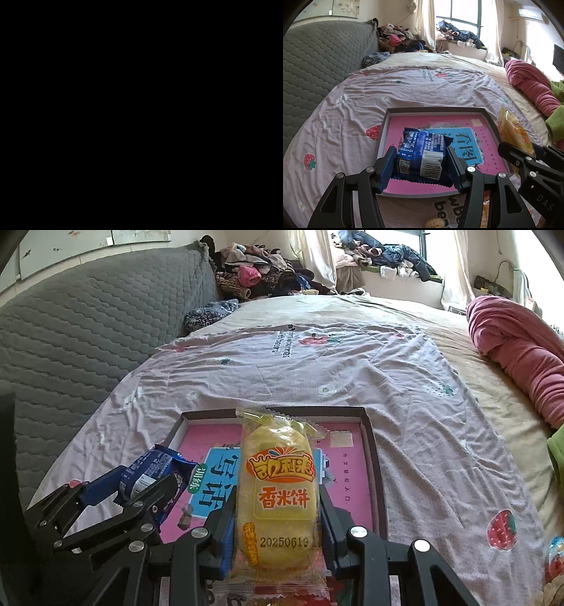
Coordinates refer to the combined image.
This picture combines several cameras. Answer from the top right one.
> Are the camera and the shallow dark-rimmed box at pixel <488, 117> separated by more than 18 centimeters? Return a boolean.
True
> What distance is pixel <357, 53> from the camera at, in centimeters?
I'd say 72.6 centimeters.
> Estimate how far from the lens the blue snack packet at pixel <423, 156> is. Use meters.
0.107 meters or so.
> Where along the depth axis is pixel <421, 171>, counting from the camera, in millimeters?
Pixel <421, 171> sits about 100 millimeters away.
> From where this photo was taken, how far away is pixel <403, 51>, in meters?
It's about 1.340 meters away.
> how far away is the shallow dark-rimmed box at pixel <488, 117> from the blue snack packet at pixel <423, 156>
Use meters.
Looks like 0.273 meters.
